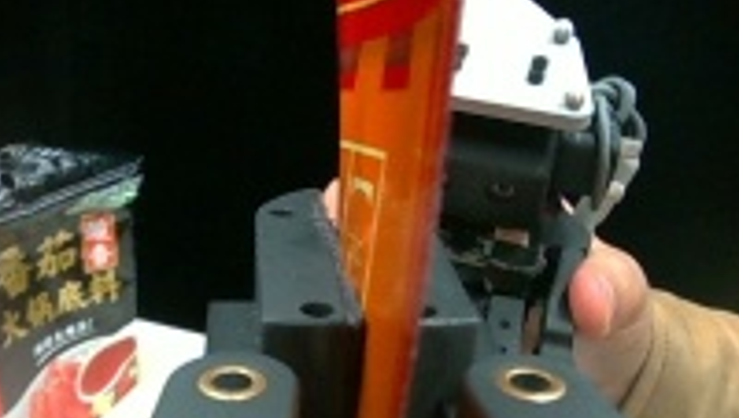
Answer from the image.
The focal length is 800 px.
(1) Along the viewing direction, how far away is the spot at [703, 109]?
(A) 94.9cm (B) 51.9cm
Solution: A
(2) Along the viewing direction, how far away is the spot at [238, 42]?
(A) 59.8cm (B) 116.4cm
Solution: B
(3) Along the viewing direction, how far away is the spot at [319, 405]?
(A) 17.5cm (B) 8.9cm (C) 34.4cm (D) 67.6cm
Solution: B
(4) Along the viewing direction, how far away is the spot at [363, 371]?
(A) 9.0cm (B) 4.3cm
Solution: A
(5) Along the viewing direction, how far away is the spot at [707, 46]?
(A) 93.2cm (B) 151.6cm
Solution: A
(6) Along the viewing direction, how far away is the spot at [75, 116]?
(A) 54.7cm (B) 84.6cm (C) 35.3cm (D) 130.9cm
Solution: D
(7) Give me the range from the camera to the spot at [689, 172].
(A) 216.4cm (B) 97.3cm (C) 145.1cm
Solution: B
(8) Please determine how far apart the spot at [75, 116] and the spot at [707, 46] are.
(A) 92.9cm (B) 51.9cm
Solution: A
